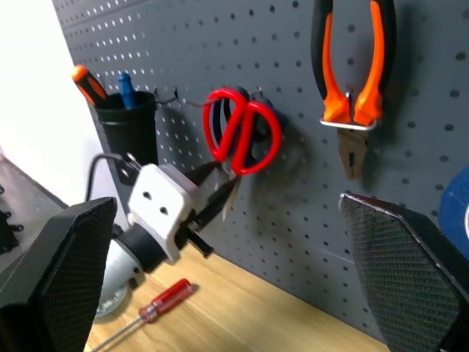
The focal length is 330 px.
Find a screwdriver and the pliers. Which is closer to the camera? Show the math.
Screwdriver: at (94, 92), depth ≈ 40.4 cm
Pliers: at (361, 116), depth ≈ 26.3 cm
Comparison: 26.3 < 40.4
Answer: pliers
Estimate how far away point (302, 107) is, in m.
0.321
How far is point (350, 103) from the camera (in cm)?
27.2
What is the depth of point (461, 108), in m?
0.228
